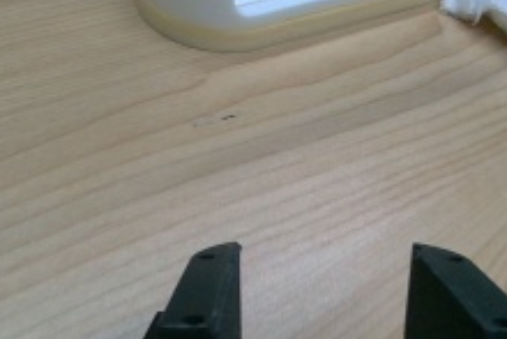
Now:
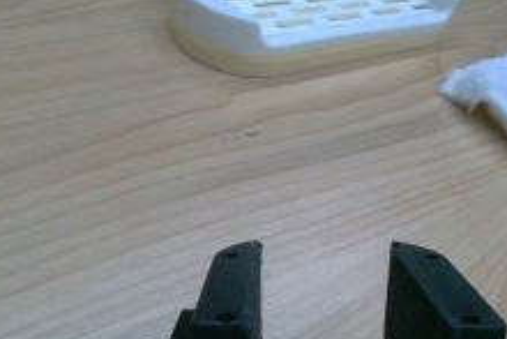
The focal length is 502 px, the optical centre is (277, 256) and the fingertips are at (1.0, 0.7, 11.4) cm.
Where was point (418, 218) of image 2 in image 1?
[414, 201]
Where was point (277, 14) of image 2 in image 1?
out of view
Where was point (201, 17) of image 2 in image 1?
out of view
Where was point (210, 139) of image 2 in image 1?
[182, 126]
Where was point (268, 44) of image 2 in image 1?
[243, 14]
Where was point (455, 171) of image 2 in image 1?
[456, 145]
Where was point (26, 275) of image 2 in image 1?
out of view
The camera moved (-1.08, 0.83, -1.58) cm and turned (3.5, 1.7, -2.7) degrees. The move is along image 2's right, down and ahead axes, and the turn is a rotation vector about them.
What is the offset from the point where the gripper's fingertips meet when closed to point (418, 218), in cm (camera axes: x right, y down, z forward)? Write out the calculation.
Match in image 1: (414, 201)
Lens distortion: small
Corrected for the turn = (414, 201) rotated by (-3.5, -1.7, 2.7) degrees = (399, 238)
Parallax in y = 238 - 218 = 20 px
Pixels from centre = 238 - 256 = -18 px
Depth = (focal length · move down - pixels from centre · move ahead) / parallax = (502 · 0.83 - (-18) · (-1.58)) / 20 = (416.66 - 28.44) / 20 = 388.22 / 20 = 19.4 cm
Right of the camera = (x - centre x) · depth / focal length = (418 - 277) · 19.4 / 502 = 5.4 cm
Down from the camera = (y - centre y) · depth / focal length = (218 - 256) · 19.4 / 502 = -1.5 cm
From the fingertips = (right, down, depth) - fingertips = (5.4, -1.5, 19.4) - (1.0, 0.7, 11.4) = (4.4, -2.2, 8.0) cm
Would the fingertips close on that exact spot? no
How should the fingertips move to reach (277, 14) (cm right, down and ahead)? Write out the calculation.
Match in image 1: out of view, so can't triangulate
Depth ≈ 23.5 cm
Right of the camera = (x - centre x) · depth / focal length = (277 - 277) · 23.5 / 502 = 0.0 cm
Down from the camera = (y - centre y) · depth / focal length = (14 - 256) · 23.5 / 502 = -11.3 cm
From the fingertips = (right, down, depth) - fingertips = (0.0, -11.3, 23.5) - (1.0, 0.7, 11.4) = (-1.0, -12.0, 12.1) cm
Would the fingertips close on that exact spot? no
